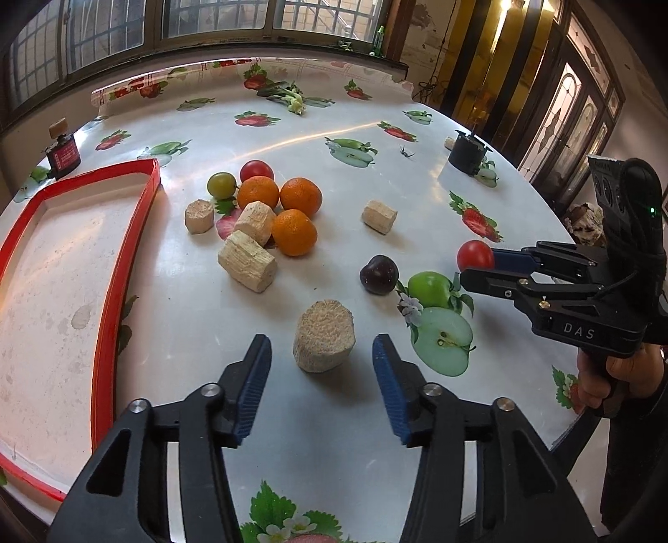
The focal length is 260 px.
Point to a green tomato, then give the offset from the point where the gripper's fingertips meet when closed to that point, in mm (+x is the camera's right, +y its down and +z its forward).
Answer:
(221, 185), offset (-90, -116, 82)

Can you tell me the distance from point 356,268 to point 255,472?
15.9cm

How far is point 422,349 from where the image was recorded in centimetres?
16.5

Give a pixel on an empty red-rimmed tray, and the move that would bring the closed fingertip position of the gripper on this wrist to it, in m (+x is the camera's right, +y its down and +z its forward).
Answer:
(121, 267), offset (-0.135, -0.039, 0.006)

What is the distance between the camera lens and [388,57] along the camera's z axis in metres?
1.00

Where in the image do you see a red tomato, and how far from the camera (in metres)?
(256,170), 0.218 metres

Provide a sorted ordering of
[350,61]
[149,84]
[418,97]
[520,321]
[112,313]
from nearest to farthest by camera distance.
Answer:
[112,313] < [520,321] < [149,84] < [350,61] < [418,97]

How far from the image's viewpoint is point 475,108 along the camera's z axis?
1038 millimetres

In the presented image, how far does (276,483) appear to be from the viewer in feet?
0.33

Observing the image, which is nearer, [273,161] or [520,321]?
[520,321]

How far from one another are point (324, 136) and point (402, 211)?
0.610 feet

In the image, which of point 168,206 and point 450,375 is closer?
point 450,375

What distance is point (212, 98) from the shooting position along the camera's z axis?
17.26 inches

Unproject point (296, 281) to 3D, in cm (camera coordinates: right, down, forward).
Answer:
(-1.8, 0.5, 18.3)

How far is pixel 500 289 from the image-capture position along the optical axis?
139mm

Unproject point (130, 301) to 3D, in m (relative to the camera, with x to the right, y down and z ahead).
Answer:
(-0.137, 0.020, 0.147)

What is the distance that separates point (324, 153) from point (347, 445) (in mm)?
316

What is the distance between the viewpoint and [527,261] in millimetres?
153

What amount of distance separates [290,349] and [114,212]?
222 millimetres

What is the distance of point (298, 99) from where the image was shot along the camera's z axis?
0.40m
